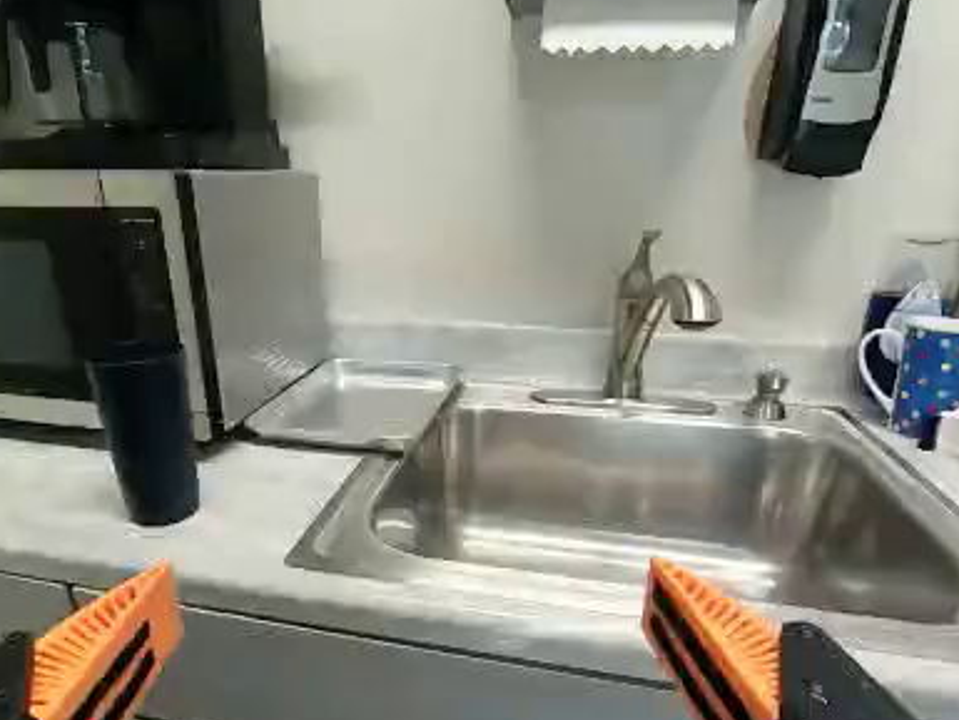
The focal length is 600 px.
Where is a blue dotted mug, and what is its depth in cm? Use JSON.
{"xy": [945, 355], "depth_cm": 69.8}
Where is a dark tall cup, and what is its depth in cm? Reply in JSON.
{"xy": [143, 394], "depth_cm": 52.6}
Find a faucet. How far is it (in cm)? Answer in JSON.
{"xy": [668, 292], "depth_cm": 67.7}
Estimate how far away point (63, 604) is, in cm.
56.5
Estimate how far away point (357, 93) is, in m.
0.902
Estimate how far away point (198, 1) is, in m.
0.658
